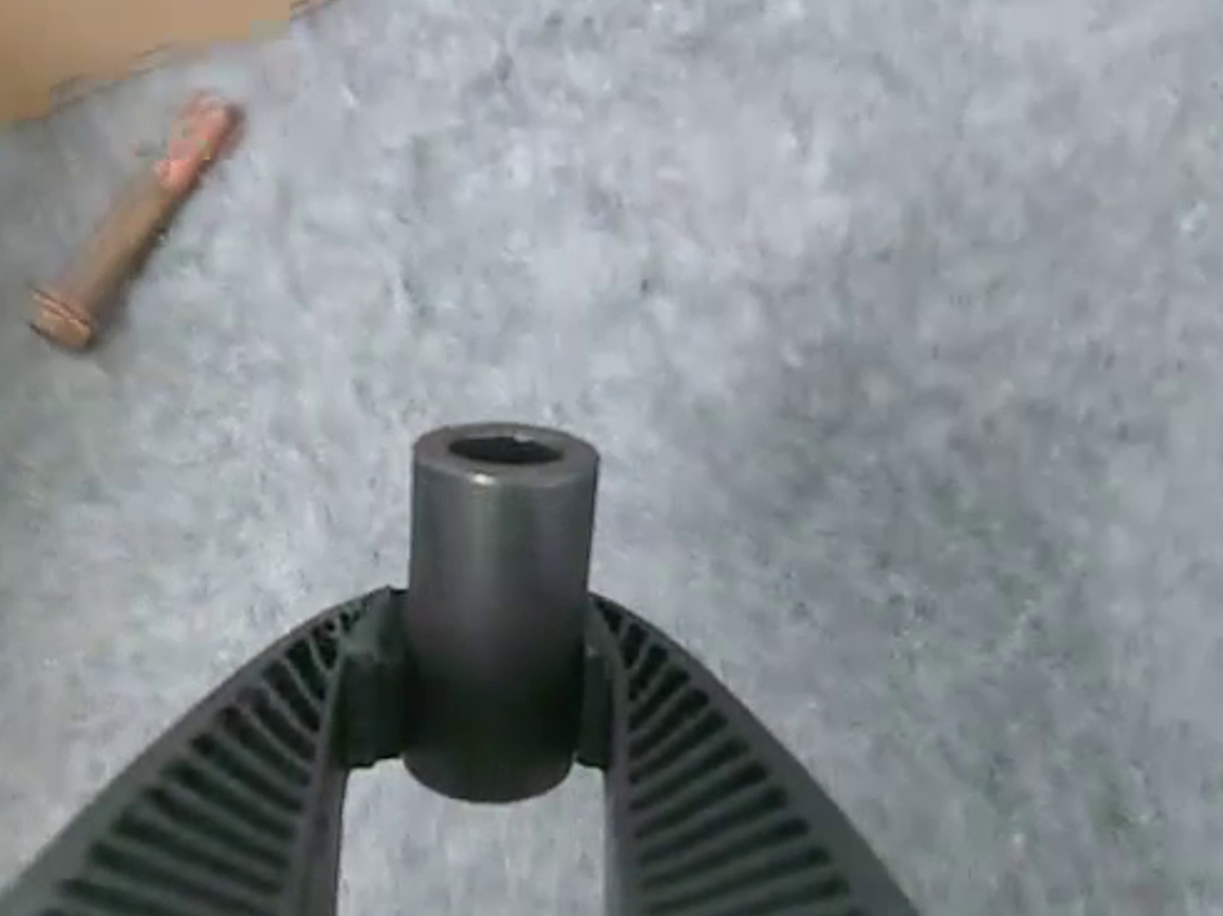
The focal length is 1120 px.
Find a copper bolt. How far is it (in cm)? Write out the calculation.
Pixel: (71, 303)
Endpoints: (47, 338), (212, 97)
Span in the image = √((212 - 47)² + (338 - 97)²) = 292 px
Real span ≈ 7.5 cm
Depth = focal length × real span / span in the image = 1120 × 7.5 / 292 = 28.8 cm
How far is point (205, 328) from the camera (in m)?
0.278
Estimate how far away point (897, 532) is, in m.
0.239
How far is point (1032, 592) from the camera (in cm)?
23.2
